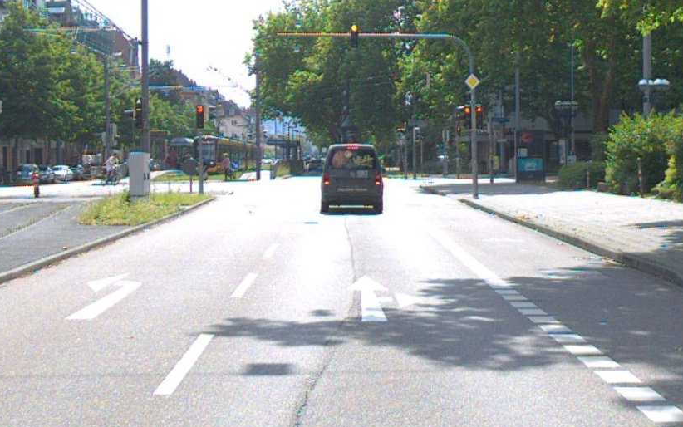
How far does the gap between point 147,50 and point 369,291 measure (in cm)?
3439

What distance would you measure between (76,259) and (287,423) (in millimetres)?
12857

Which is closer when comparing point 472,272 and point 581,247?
point 472,272

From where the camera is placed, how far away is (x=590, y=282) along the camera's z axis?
16.7 metres

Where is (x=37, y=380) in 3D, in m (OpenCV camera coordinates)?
(-2.04, 1.07, 9.25)

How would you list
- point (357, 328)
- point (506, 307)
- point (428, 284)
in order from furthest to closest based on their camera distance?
point (428, 284) > point (506, 307) > point (357, 328)

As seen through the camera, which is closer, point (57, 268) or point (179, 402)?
point (179, 402)

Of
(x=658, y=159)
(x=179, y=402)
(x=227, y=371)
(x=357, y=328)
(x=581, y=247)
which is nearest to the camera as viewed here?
(x=179, y=402)

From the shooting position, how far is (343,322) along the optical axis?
12.5 meters

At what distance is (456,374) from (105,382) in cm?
238

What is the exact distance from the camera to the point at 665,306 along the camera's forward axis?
14.0 meters

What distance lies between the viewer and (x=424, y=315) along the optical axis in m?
13.1

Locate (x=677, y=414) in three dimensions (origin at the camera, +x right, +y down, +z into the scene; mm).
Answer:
(1971, 1129, 7840)

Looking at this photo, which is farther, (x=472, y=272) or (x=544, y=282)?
(x=472, y=272)

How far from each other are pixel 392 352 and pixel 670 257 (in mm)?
9574

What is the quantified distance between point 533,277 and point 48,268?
21.3 ft

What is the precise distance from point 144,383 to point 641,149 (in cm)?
3490

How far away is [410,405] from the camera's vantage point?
324 inches

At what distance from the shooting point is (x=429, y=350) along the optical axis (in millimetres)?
10607

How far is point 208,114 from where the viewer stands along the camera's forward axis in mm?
48403

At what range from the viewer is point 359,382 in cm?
923

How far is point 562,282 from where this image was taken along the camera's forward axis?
16.8 metres

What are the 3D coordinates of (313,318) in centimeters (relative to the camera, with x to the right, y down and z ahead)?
(-26, 95, 1280)
